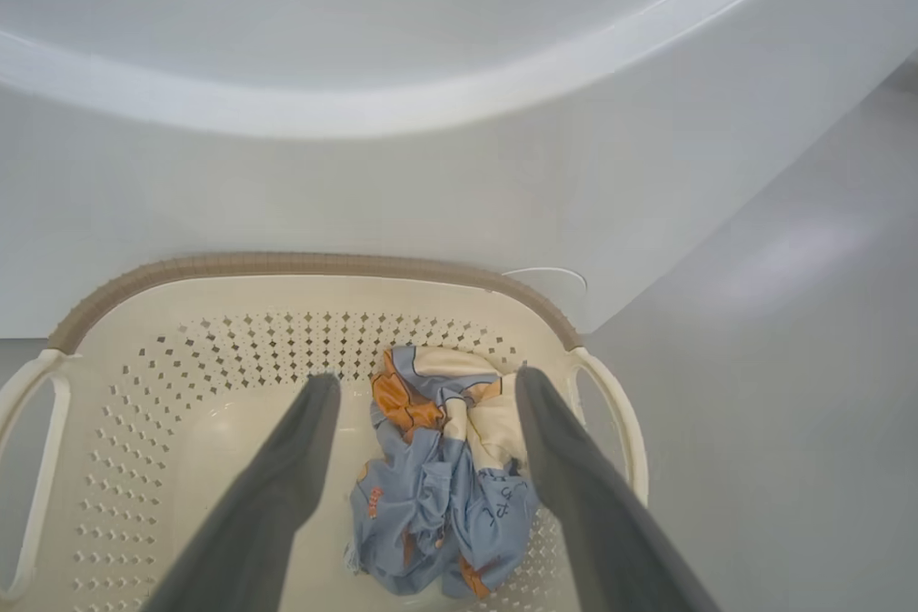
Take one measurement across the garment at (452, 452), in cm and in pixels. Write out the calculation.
True size: about 14.3 cm
Edge pixels: (427, 584), (472, 355)
Size in the image = sqrt((472 - 427)^2 + (584 - 355)^2) = 233 px
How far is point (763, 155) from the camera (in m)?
0.23
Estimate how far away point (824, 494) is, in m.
0.41
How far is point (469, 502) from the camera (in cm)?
25.5
